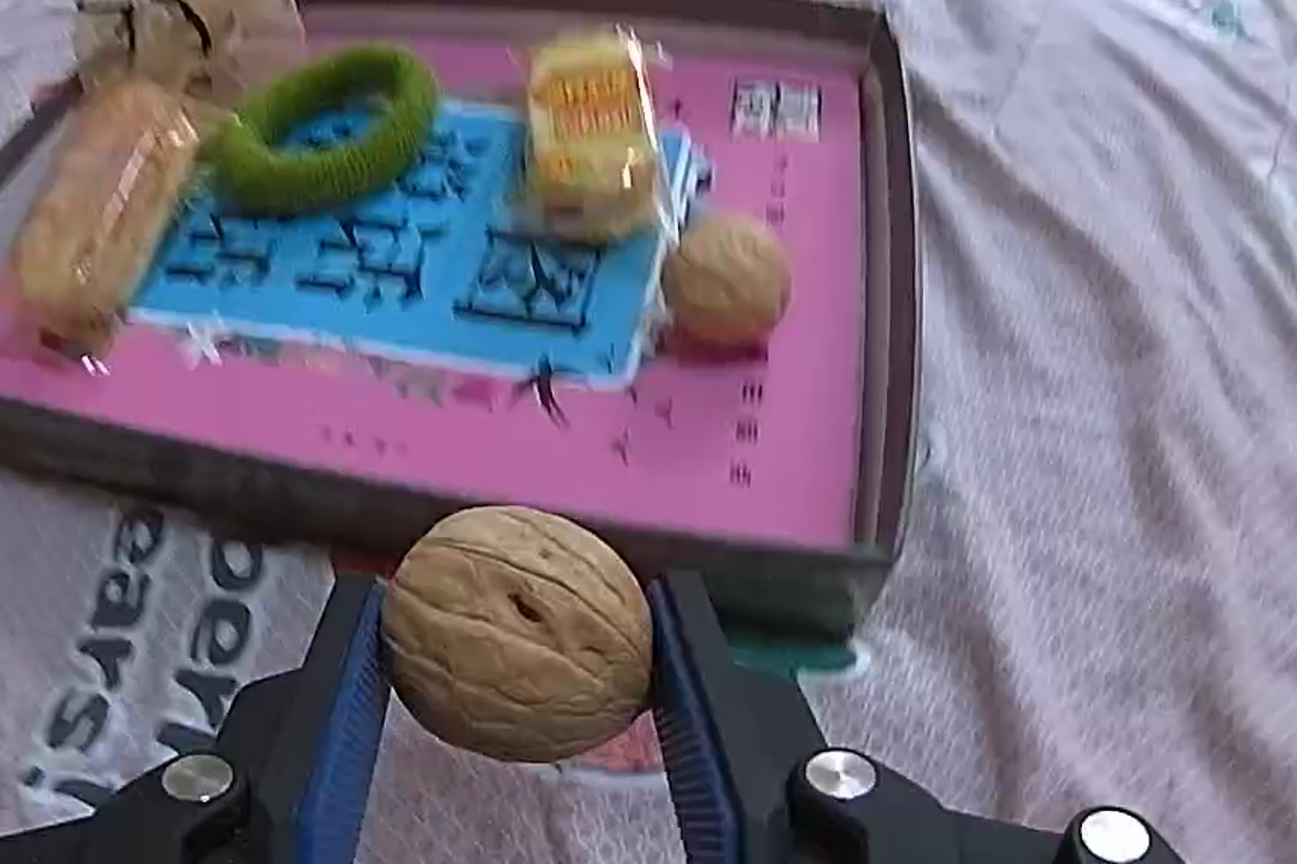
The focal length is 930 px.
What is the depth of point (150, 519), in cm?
22.5
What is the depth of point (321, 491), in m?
0.198
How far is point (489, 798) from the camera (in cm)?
16.7
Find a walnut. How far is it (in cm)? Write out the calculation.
Position in the image: (515, 633)
Edge pixels: (385, 636), (653, 636)
Apparent size = 653 - 385 = 268 px
Actual size ≈ 3.2 cm
Distance = focal length · actual size / apparent size = 930 · 3.2 / 268 = 11.1 cm
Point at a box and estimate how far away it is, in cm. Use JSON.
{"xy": [382, 498], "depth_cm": 19.3}
